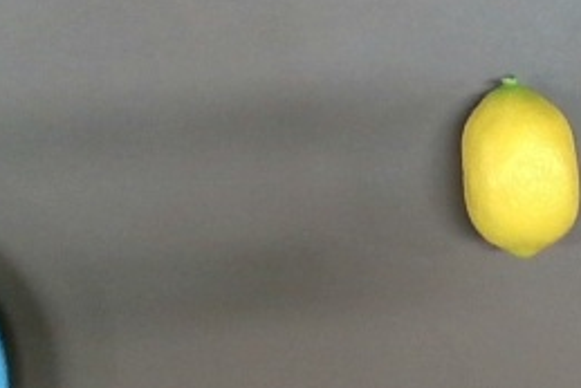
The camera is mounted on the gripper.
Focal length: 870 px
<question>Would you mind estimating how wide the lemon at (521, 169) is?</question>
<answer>Around 6.0 centimetres across.</answer>
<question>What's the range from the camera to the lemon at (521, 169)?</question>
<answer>About 42.8 centimetres from the camera.</answer>
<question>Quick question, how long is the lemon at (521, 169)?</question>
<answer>I'd say 9.2 centimetres.</answer>
